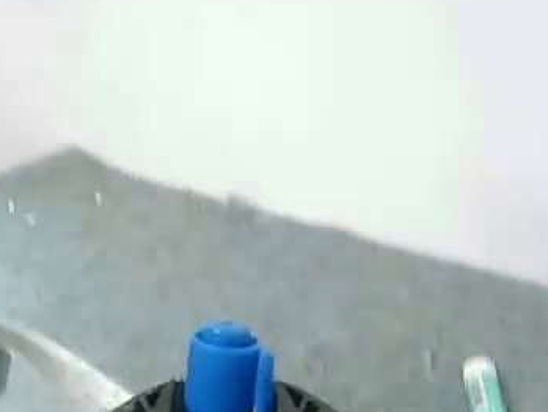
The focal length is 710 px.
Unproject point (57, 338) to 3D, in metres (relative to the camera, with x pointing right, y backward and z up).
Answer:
(-0.171, -0.553, -0.105)

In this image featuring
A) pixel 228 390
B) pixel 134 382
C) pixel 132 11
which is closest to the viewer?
pixel 228 390

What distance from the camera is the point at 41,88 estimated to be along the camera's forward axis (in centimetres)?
80.9

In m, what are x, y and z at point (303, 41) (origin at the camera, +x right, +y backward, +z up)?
(0.024, -0.584, 0.132)

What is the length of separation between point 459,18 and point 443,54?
0.03m

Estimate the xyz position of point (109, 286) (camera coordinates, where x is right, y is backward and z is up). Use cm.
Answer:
(-14.2, -60.4, -7.0)

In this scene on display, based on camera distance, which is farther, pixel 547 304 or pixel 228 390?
pixel 547 304

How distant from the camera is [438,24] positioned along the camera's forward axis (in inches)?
20.30

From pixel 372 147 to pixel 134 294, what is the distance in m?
0.24

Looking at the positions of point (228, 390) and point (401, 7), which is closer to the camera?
point (228, 390)

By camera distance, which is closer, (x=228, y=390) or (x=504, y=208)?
(x=228, y=390)

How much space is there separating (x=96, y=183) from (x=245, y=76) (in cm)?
23.3

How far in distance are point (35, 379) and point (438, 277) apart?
0.33m

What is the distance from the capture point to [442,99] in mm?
548

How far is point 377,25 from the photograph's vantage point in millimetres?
542

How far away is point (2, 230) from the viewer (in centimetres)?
70.9

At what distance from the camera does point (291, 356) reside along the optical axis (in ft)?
1.68

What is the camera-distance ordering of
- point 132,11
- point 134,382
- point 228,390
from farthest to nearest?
point 132,11
point 134,382
point 228,390

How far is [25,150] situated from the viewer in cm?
89.6

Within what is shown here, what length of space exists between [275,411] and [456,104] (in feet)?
1.51

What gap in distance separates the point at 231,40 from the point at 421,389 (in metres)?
0.34

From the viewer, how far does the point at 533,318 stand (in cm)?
52.8

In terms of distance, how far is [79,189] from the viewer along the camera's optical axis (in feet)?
2.51
